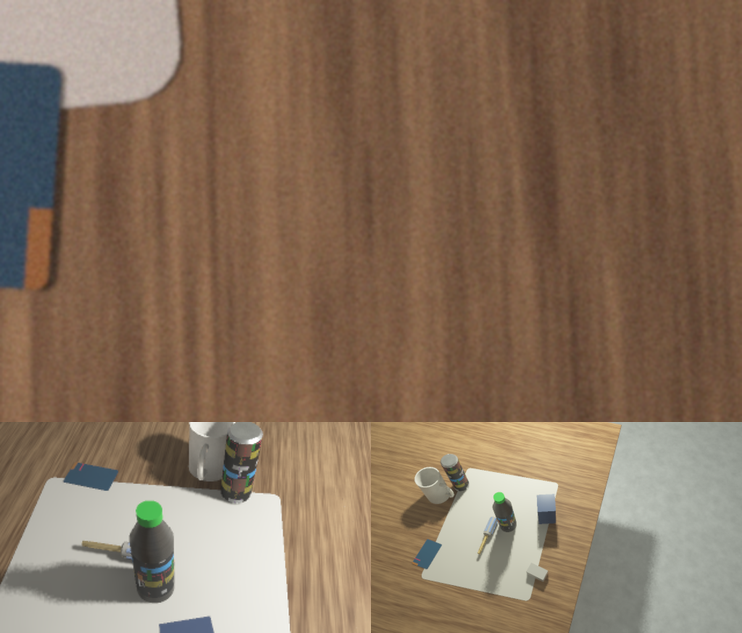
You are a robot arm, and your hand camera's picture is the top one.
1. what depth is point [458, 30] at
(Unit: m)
0.297 m
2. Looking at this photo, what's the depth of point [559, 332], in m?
0.299 m
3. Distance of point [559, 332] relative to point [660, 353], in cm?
2.5 cm
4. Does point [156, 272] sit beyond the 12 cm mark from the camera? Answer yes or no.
yes
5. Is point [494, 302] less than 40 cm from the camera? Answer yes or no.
yes
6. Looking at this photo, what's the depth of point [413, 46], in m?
0.295 m
